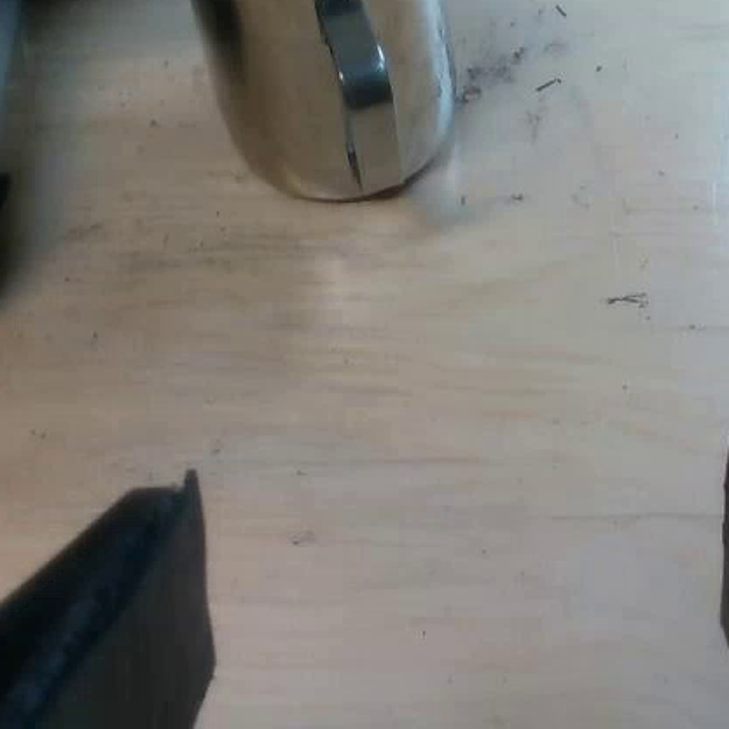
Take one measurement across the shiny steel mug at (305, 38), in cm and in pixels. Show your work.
Physical span: about 7.0 cm
Endpoints: (212, 54), (443, 15)
Span in pixels = sqrt((443 - 212)^2 + (54 - 15)^2) = 234 px
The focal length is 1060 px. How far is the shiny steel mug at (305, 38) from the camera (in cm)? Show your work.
Depth = focal length * physical span / span in pixels = 1060 * 7.0 / 234 = 31.7 cm
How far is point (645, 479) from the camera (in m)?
0.29
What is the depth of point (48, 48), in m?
0.40
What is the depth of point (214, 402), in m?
0.32
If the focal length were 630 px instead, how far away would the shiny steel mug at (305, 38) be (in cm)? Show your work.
Depth = focal length * physical span / span in pixels = 630 * 7.0 / 234 = 18.8 cm
